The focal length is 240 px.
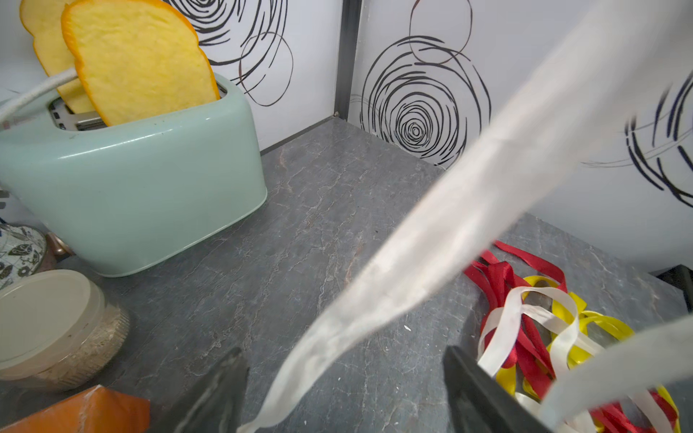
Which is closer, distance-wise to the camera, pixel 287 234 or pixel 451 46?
pixel 287 234

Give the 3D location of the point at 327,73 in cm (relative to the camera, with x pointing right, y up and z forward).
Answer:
(-3.9, 32.5, 57.5)

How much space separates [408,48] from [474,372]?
57.7cm

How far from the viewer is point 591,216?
0.450 m

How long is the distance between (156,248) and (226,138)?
14.7 centimetres

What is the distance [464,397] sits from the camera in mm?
78

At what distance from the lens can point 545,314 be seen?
308mm

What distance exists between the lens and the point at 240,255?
13.23 inches

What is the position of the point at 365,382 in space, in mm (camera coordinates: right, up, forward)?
(22, -162, 256)

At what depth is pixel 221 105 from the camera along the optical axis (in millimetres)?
264

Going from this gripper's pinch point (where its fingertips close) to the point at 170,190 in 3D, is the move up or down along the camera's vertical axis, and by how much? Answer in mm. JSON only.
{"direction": "up", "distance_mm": 79}

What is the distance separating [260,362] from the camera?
0.257 m

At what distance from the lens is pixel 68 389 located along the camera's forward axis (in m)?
0.221

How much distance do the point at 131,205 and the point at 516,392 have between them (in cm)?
44.5

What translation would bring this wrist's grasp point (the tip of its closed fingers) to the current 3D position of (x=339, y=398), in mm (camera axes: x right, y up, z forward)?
(-4, -119, 149)

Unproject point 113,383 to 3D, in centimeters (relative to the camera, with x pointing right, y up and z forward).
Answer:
(-22.2, -14.8, 23.2)

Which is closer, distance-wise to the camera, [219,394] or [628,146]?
[219,394]

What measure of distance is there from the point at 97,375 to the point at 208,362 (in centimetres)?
9.9

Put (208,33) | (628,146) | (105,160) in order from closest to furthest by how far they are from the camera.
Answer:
(105,160)
(208,33)
(628,146)

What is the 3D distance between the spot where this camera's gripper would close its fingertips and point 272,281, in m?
0.242

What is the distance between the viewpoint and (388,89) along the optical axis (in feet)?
1.881

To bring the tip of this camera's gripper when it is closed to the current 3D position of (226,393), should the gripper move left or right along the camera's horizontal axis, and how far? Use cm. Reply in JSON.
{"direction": "left", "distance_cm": 3.8}

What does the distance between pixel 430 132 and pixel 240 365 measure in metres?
0.581

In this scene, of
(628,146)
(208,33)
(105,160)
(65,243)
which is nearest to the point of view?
(105,160)

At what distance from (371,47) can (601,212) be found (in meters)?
0.548

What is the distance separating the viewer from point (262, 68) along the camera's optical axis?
0.443 meters

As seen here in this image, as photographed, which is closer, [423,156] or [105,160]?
[105,160]
